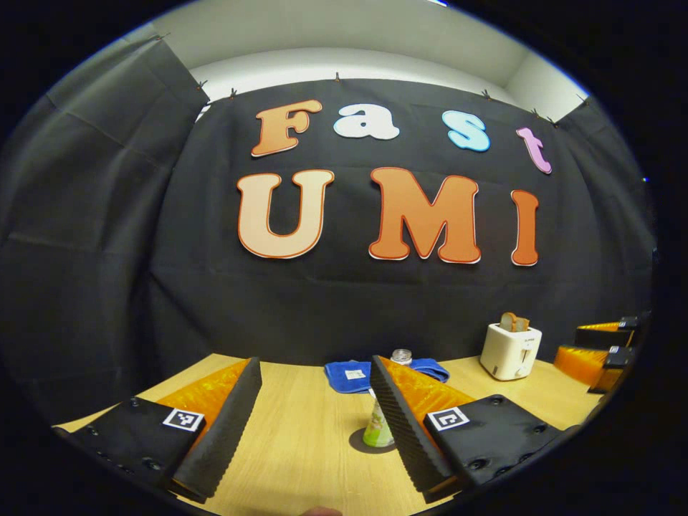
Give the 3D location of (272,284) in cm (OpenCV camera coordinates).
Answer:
(-19.3, 8.3, 59.8)

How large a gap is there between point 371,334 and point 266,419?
38.6cm

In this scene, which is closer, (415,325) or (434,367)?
(434,367)

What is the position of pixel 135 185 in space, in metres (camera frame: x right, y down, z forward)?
(-0.680, -0.286, 0.487)

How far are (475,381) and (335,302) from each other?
0.482 meters

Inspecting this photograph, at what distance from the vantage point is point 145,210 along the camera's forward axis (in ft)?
1.775

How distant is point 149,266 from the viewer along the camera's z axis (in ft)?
1.914

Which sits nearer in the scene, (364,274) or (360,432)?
(360,432)

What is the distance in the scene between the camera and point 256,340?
602mm

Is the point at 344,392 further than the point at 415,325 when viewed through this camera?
No

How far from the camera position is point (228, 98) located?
0.681 m

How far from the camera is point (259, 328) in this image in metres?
0.601

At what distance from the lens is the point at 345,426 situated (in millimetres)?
314

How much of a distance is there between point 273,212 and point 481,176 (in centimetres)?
68.0

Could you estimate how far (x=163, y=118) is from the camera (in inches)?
21.05

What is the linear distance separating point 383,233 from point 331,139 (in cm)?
38.1

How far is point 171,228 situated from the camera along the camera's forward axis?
23.81 inches
